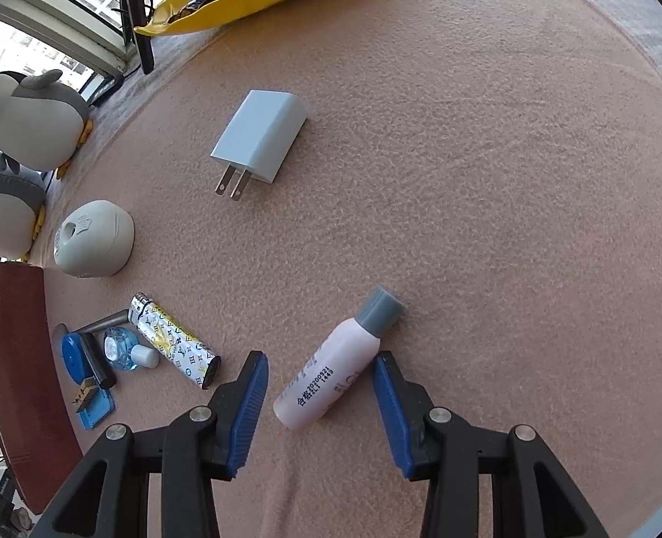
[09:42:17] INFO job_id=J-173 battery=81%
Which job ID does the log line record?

J-173

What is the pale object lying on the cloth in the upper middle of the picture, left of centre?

It is a white charger plug.

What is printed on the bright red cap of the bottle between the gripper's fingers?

The cap of that bottle is not bright red but a plain grey-blue.

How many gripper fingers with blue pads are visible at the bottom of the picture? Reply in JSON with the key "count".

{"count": 2}

Please compare the surface at x=519, y=144 and the surface at x=238, y=427 and say which is nearer to the camera. Answer in JSON.

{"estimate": "surface at x=238, y=427"}

Distance of the surface at x=503, y=436 relative to the surface at x=540, y=409 in inches? Roughly is fine. Answer in JSON.

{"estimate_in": 2}

please estimate depth for the surface at x=503, y=436
Measure in inches. Roughly is fine. Answer in JSON.

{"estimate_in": 3}

Estimate how far from the lens the bottle at x=335, y=371 is. Measure in inches. Roughly is fine. Answer in JSON.

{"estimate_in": 4}

